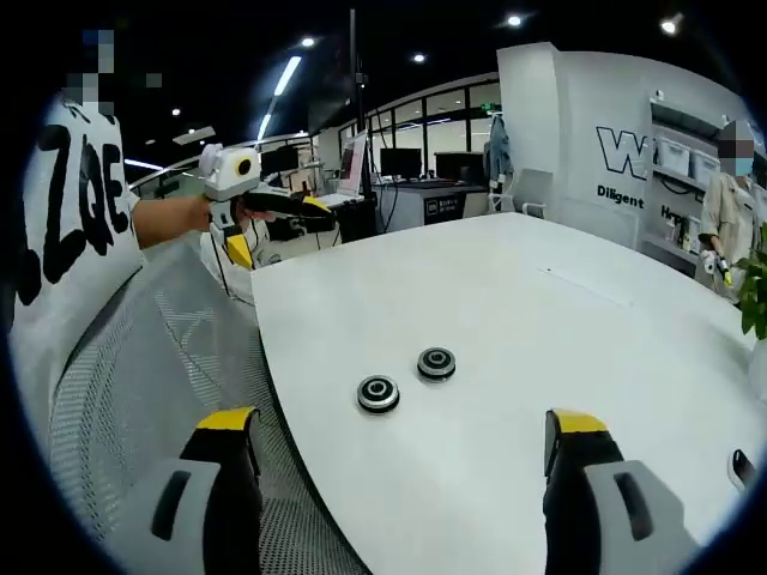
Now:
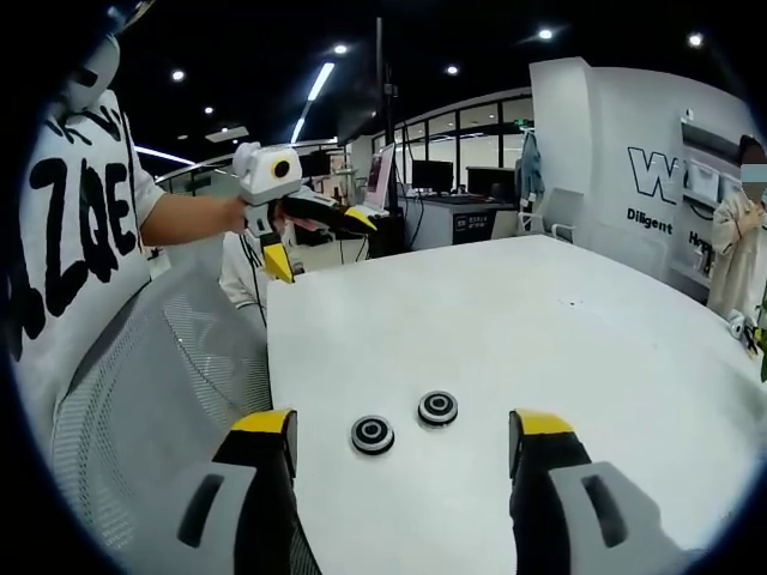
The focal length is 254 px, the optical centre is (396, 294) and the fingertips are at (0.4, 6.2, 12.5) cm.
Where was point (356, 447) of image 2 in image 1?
[363, 407]
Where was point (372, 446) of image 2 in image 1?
[378, 403]
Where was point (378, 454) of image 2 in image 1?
[385, 411]
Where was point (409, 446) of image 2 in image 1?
[413, 401]
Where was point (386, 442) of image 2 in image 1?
[392, 399]
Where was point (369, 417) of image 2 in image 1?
[374, 377]
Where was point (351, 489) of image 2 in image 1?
[364, 449]
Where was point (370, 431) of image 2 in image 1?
[376, 390]
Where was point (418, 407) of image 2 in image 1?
[418, 363]
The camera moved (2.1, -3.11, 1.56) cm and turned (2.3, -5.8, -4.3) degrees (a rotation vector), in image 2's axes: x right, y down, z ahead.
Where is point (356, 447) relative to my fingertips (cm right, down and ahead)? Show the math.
Match in image 1: (363, 407)
Lens distortion: too large to triangulate
Depth ≈ 21.5 cm
Right of the camera ≈ -3.9 cm
Down from the camera ≈ 15.0 cm
Offset = (right, down, depth) - fingertips = (-3.9, 15.0, 21.5) - (0.4, 6.2, 12.5) = (-4.3, 8.8, 9.0) cm
Would closing now pinch that exact spot? no
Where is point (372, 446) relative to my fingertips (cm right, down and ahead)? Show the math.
Match in image 1: (378, 403)
Lens distortion: too large to triangulate
Depth ≈ 20.9 cm
Right of the camera ≈ -2.3 cm
Down from the camera ≈ 14.3 cm
Offset = (right, down, depth) - fingertips = (-2.3, 14.3, 20.9) - (0.4, 6.2, 12.5) = (-2.7, 8.1, 8.4) cm
Would closing now pinch that exact spot? no
